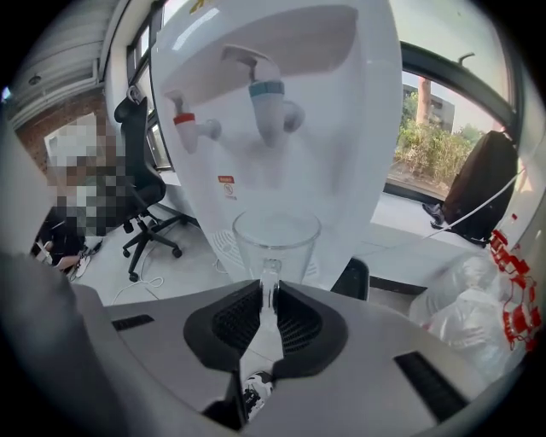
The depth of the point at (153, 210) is 119.2 centimetres.
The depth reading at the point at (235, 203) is 21.4 centimetres.
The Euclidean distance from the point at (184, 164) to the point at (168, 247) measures 97.0 centimetres.
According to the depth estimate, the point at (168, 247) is 82.3 centimetres from the camera.
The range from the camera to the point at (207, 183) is 21.4 centimetres.
